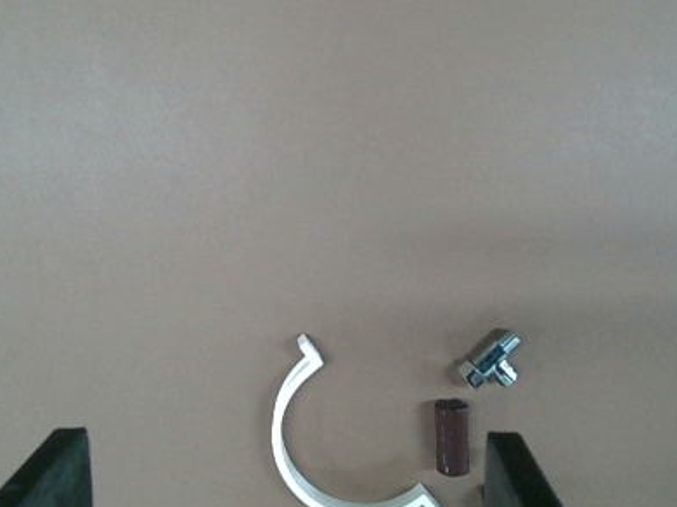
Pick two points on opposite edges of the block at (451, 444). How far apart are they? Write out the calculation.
Real size ≈ 6.7 cm
Edge pixels: (451, 398), (451, 476)
Size in pixels = 476 − 398 = 78 px
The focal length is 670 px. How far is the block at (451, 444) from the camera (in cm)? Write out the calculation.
Depth = focal length × real size / size in pixels = 670 × 6.7 / 78 = 57.6 cm
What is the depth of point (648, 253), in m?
0.604
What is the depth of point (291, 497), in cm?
60.7
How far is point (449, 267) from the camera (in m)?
0.598
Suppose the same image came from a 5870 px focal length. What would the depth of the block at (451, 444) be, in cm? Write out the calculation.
Depth = focal length × real size / size in pixels = 5870 × 6.7 / 78 = 504.2 cm
